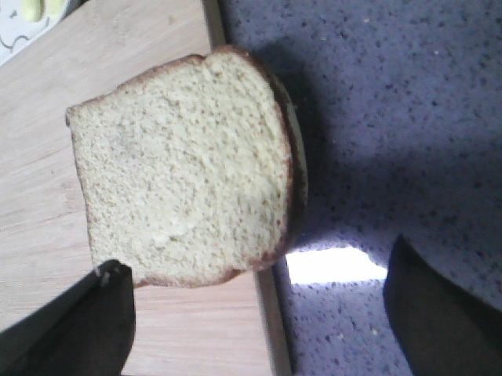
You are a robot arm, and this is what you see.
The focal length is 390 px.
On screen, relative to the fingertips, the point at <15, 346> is lower.
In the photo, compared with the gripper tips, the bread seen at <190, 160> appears higher.
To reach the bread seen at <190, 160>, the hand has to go left.
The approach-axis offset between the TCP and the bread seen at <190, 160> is 0.080 meters.
